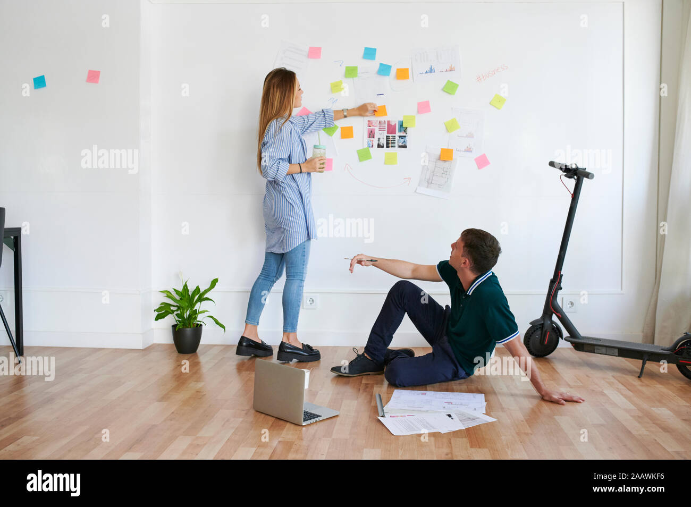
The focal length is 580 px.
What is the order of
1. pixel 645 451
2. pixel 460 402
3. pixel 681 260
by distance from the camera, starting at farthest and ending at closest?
1. pixel 681 260
2. pixel 460 402
3. pixel 645 451

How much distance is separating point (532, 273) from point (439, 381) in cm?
120

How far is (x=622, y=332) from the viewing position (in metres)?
3.51

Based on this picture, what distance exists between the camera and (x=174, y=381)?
2.79 m

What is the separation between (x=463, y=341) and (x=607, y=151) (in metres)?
1.69

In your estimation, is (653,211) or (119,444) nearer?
(119,444)

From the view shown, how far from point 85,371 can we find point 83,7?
84.5 inches

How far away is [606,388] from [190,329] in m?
2.22

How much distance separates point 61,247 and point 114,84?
105 cm

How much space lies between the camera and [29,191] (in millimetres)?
3545

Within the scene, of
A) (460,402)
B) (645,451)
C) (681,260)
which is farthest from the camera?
(681,260)

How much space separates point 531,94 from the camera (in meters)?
3.46

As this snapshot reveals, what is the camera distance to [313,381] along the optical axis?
2.80 m

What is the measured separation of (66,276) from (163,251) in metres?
0.60

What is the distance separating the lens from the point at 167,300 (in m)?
3.65

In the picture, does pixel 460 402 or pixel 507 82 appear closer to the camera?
pixel 460 402

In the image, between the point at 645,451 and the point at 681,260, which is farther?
the point at 681,260

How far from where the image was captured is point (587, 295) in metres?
3.50

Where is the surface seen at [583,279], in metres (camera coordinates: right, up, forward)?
(1.45, -0.16, 3.51)

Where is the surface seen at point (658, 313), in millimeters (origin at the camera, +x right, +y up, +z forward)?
(1808, -345, 3332)

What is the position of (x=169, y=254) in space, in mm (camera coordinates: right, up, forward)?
(-1104, -8, 3627)

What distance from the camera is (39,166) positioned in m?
3.54

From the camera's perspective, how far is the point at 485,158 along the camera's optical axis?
3486 mm
